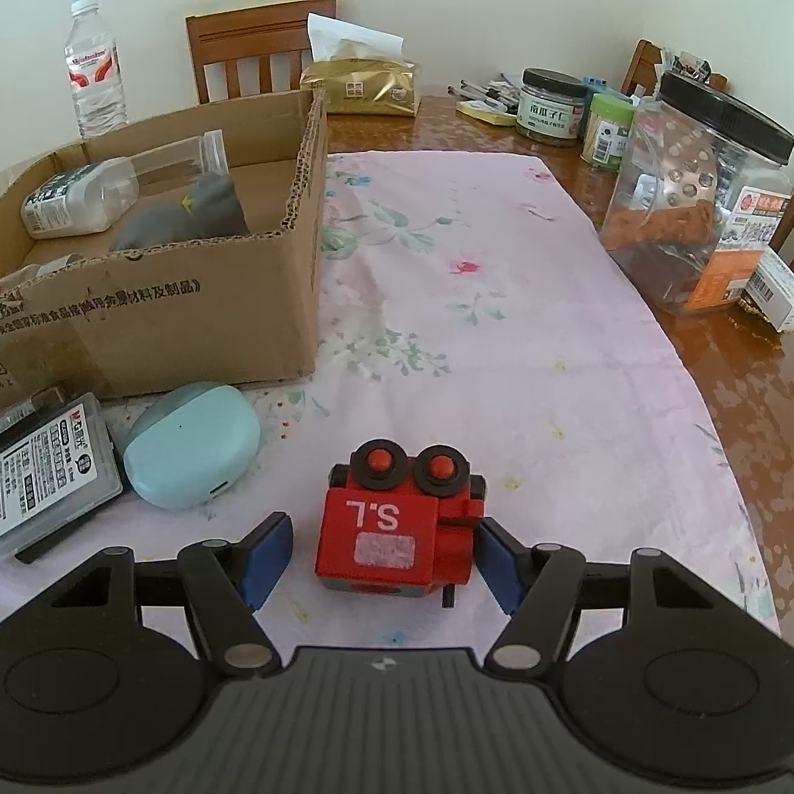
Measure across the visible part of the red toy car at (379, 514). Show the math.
Real size: about 4.3 cm
Edge pixels: (324, 506), (473, 530)
Apparent size = sqrt((473 - 324)^2 + (530 - 506)^2) = 151 px
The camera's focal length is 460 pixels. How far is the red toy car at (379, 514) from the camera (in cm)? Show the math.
Depth = focal length * real size / apparent size = 460 * 4.3 / 151 = 13.1 cm
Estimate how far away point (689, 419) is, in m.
0.192
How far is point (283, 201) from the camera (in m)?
0.280
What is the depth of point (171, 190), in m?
0.299
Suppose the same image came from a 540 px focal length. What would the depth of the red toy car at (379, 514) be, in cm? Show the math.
Depth = focal length * real size / apparent size = 540 * 4.3 / 151 = 15.4 cm
